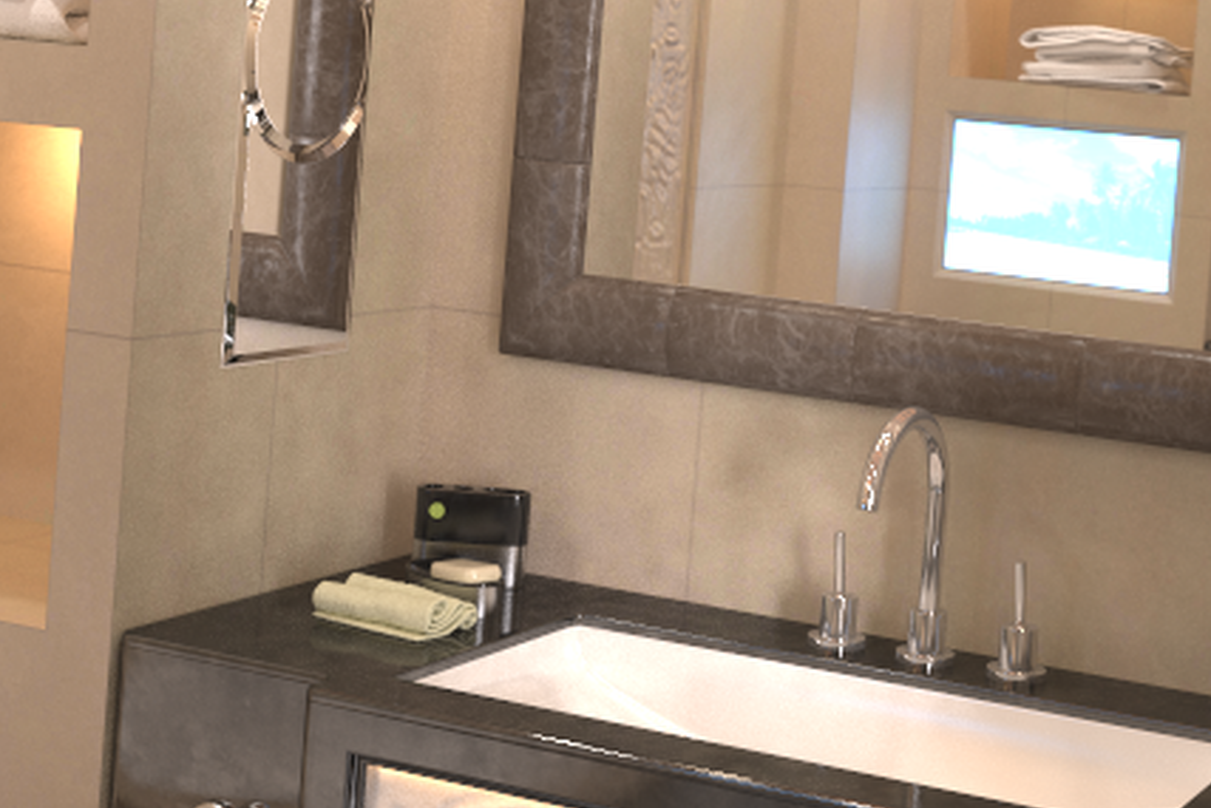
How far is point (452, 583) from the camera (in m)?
2.612
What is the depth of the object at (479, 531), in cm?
272.8
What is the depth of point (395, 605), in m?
2.516
